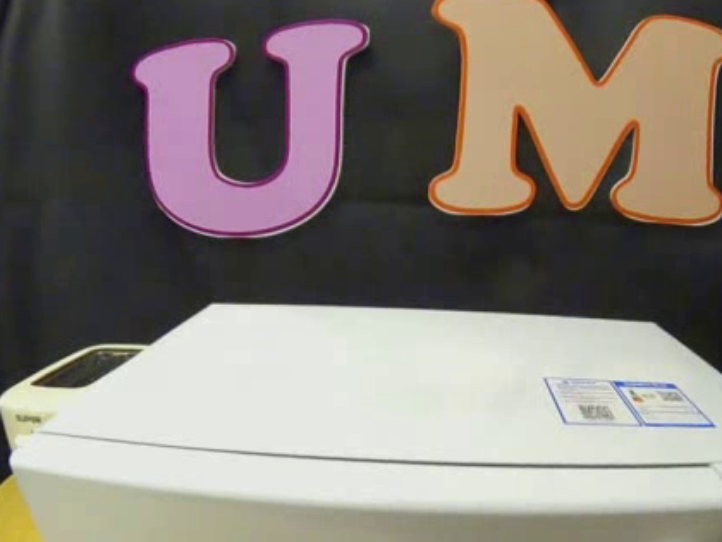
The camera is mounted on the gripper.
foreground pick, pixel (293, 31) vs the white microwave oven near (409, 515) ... white microwave oven near (409, 515)
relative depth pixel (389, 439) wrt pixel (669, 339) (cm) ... -14
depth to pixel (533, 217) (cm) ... 59
